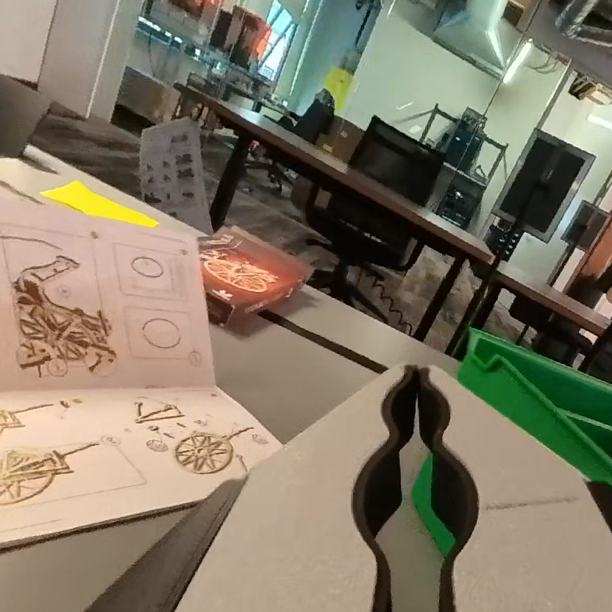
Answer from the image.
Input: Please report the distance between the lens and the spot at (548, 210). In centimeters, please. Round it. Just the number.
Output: 200
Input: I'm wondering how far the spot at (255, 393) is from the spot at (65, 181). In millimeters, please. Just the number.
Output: 362
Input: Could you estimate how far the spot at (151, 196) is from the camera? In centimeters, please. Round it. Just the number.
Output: 263
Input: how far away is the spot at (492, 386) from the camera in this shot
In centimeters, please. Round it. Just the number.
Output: 27
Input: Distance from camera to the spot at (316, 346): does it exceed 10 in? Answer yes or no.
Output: yes
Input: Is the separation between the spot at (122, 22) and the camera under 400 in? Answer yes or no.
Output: yes
